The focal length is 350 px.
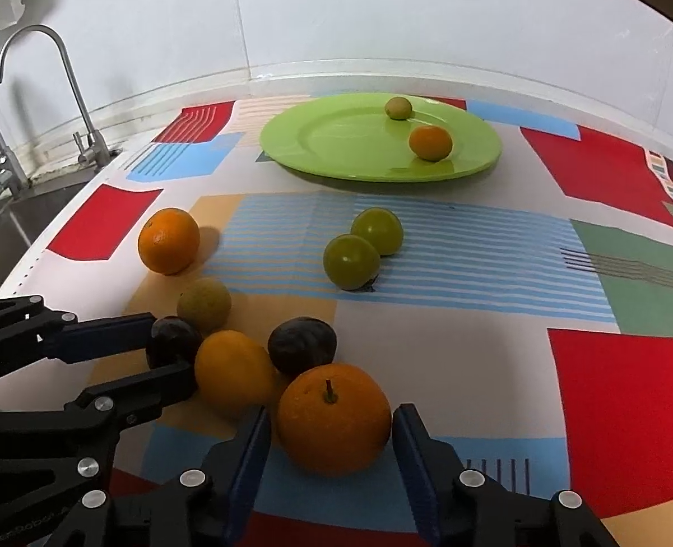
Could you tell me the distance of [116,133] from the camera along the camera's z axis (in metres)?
0.452

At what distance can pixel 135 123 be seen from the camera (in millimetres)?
441

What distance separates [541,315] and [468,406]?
7.2 cm

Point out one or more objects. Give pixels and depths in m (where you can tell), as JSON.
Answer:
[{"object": "stemmed orange", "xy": [333, 417], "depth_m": 0.098}, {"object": "small orange fruit", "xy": [430, 143], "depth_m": 0.256}, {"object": "yellow lemon", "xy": [234, 372], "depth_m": 0.123}, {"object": "patterned mat", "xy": [646, 400]}, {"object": "small brownish-green fruit", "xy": [398, 107], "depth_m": 0.331}, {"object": "green plate", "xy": [326, 142], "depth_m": 0.307}]

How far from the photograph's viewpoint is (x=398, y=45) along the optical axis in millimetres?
352

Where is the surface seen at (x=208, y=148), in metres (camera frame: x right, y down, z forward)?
(-0.137, -0.140, 0.341)

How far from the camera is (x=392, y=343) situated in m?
0.155

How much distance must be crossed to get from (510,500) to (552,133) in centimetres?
42.9

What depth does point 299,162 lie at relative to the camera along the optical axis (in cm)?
25.6

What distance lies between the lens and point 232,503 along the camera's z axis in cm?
6.3

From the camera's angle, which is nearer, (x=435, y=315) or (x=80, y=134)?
(x=435, y=315)

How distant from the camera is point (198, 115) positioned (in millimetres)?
407

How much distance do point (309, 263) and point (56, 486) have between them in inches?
6.45

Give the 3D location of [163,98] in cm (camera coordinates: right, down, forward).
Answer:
(-25.1, -27.0, 42.0)

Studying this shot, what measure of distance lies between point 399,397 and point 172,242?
0.481 ft

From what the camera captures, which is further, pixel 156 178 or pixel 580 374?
pixel 156 178

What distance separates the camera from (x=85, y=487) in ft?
0.202

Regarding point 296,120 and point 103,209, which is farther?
point 296,120
